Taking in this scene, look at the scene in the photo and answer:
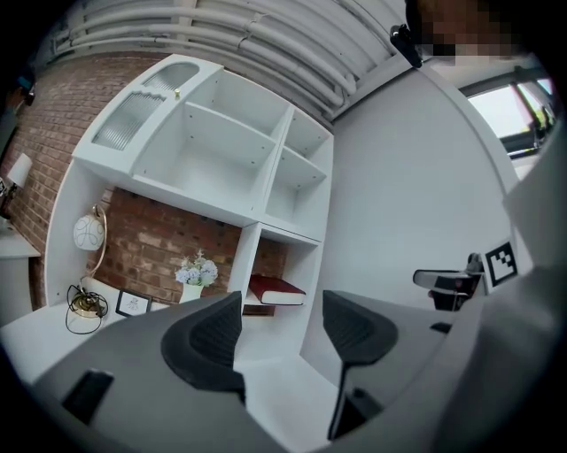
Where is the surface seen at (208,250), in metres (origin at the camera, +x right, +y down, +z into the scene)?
(-0.358, 0.121, 0.599)

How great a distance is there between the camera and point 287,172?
66.1 cm

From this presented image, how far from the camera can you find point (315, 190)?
2.183 feet

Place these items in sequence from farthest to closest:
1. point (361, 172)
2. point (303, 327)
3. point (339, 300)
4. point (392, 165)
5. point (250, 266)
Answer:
point (361, 172)
point (392, 165)
point (303, 327)
point (250, 266)
point (339, 300)

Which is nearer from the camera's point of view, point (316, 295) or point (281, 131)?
point (281, 131)

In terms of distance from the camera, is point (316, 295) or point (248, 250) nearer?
point (248, 250)

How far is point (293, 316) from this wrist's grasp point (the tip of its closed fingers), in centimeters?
54.5

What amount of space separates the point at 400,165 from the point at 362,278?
711mm

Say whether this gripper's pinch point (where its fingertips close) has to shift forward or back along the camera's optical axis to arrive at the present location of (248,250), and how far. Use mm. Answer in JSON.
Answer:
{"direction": "forward", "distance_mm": 316}

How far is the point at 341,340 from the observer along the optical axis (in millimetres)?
65

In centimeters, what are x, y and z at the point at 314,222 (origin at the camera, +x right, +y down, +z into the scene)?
(15.0, -1.6, 60.4)

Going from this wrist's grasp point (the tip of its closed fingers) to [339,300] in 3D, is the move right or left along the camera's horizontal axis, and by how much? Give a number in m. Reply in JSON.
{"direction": "right", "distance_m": 0.027}

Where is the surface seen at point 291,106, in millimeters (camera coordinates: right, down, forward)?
(45, -619, 555)

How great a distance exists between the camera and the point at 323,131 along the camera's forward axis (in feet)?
2.189

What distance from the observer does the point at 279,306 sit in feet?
2.063

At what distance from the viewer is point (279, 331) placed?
56.0 cm

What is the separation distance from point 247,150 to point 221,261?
1.786 ft

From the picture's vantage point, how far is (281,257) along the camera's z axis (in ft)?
2.599

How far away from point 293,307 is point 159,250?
67.0 centimetres

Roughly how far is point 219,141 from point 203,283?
0.594 metres

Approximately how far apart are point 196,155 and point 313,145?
69.1cm

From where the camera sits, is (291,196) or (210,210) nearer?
(210,210)

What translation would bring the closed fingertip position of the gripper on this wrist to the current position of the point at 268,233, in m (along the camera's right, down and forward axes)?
(-0.058, -0.027, 0.383)

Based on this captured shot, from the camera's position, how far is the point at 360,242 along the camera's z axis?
2.392ft

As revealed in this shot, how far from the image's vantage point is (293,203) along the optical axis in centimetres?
79.8

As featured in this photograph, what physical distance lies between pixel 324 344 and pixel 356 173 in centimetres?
119.1

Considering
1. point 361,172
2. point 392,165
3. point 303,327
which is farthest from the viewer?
point 361,172
